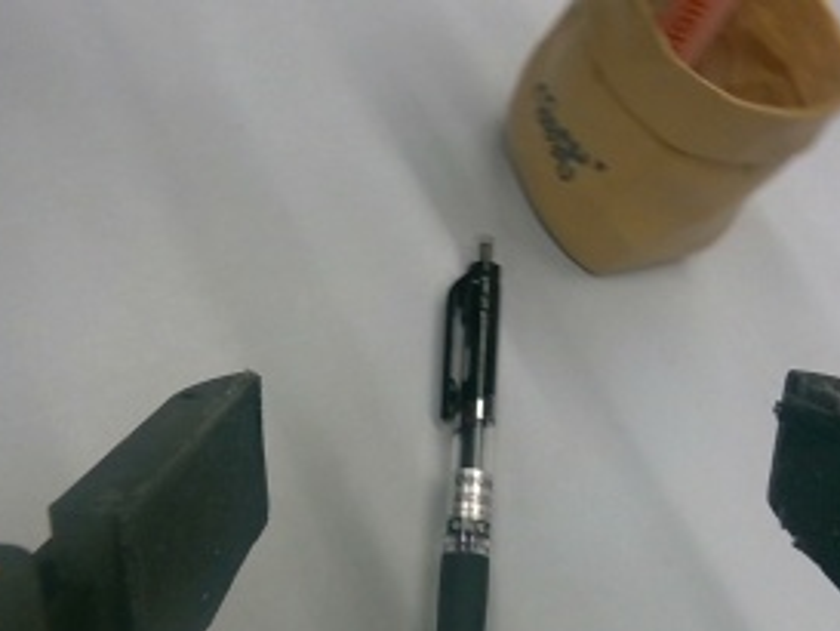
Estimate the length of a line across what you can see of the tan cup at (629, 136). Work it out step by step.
Actual size ~ 9.0 cm
Endpoints: (509, 136), (813, 136)
Size in the image = 813 - 509 = 304 px
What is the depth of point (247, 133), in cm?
20.8
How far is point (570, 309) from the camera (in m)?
0.210
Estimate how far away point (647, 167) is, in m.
0.177
